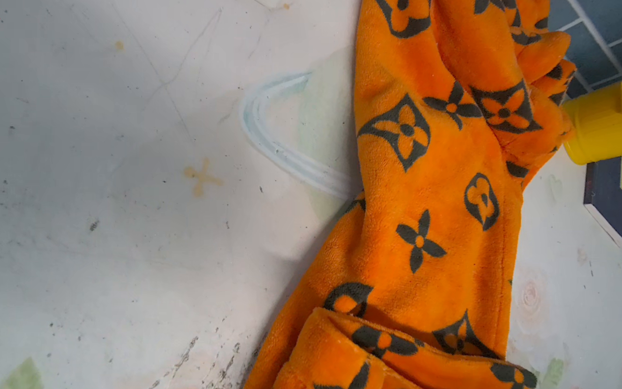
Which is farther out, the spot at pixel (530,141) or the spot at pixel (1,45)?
spot at pixel (530,141)
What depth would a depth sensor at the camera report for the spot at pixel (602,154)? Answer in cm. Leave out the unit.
44.1
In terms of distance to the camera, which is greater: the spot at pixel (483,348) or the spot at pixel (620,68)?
spot at pixel (620,68)
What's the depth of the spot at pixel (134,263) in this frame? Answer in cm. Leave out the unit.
16.6
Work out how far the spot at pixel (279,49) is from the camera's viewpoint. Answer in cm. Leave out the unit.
23.3
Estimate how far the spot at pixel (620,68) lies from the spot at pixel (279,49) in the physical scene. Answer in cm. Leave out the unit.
53.6
